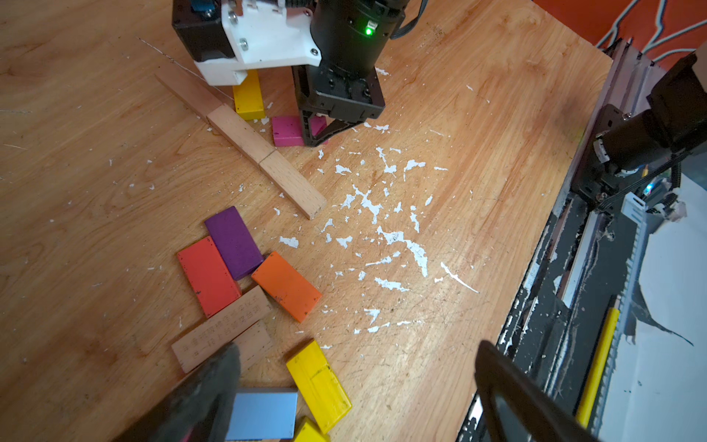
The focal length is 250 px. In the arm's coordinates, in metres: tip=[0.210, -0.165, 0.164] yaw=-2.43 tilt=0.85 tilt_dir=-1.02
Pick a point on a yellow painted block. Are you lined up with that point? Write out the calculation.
Yellow painted block: pixel (322, 392)
Where the gripper would land if it went straight down: (330, 331)
Gap right in the picture ≈ -0.005 m
Gap up in the picture ≈ -0.042 m
Picture right, in the arm's axes = (cos(yaw), sin(yaw)) = (cos(-2.43), sin(-2.43)) = (-0.757, -0.653)
Picture up, in the arm's axes = (-sin(yaw), cos(yaw)) = (0.653, -0.757)
Move = gap right × picture right + gap up × picture up = -0.005 × (-0.757, -0.653) + (-0.042) × (0.653, -0.757) = (-0.024, 0.035) m
Goal = tip + move = (0.210, -0.165) + (-0.024, 0.035) = (0.186, -0.130) m
Distance to move = √((-0.024)² + 0.035²) = 0.042 m
Lined up (within 0.02 m)? 0.042 ≥ 0.02, so no
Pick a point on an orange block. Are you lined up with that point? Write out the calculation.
Orange block: pixel (276, 277)
Where the gripper would land if it went straight down: (330, 331)
Gap right in the picture ≈ -0.051 m
Gap up in the picture ≈ 0.044 m
Picture right, in the arm's axes = (cos(yaw), sin(yaw)) = (cos(-2.43), sin(-2.43)) = (-0.757, -0.653)
Picture up, in the arm's axes = (-sin(yaw), cos(yaw)) = (0.653, -0.757)
Move = gap right × picture right + gap up × picture up = -0.051 × (-0.757, -0.653) + 0.044 × (0.653, -0.757) = (0.067, 0.000) m
Goal = tip + move = (0.210, -0.165) + (0.067, 0.000) = (0.277, -0.165) m
Distance to move = √(0.067² + 0.000²) = 0.067 m
Lined up (within 0.02 m)? 0.067 ≥ 0.02, so no
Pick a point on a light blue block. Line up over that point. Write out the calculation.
Light blue block: pixel (263, 415)
Where the gripper would land if it went straight down: (330, 331)
Gap right in the picture ≈ -0.051 m
Gap up in the picture ≈ -0.054 m
Picture right, in the arm's axes = (cos(yaw), sin(yaw)) = (cos(-2.43), sin(-2.43)) = (-0.757, -0.653)
Picture up, in the arm's axes = (-sin(yaw), cos(yaw)) = (0.653, -0.757)
Move = gap right × picture right + gap up × picture up = -0.051 × (-0.757, -0.653) + (-0.054) × (0.653, -0.757) = (0.003, 0.074) m
Goal = tip + move = (0.210, -0.165) + (0.003, 0.074) = (0.213, -0.091) m
Distance to move = √(0.003² + 0.074²) = 0.074 m
Lined up before moving (within 0.02 m)? 0.074 ≥ 0.02, so no
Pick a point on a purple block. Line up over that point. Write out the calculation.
Purple block: pixel (241, 255)
Where the gripper would land if it went straight down: (330, 331)
Gap right in the picture ≈ -0.084 m
Gap up in the picture ≈ 0.063 m
Picture right, in the arm's axes = (cos(yaw), sin(yaw)) = (cos(-2.43), sin(-2.43)) = (-0.757, -0.653)
Picture up, in the arm's axes = (-sin(yaw), cos(yaw)) = (0.653, -0.757)
Move = gap right × picture right + gap up × picture up = -0.084 × (-0.757, -0.653) + 0.063 × (0.653, -0.757) = (0.105, 0.007) m
Goal = tip + move = (0.210, -0.165) + (0.105, 0.007) = (0.315, -0.158) m
Distance to move = √(0.105² + 0.007²) = 0.105 m
Lined up before moving (within 0.02 m)? 0.105 ≥ 0.02, so no
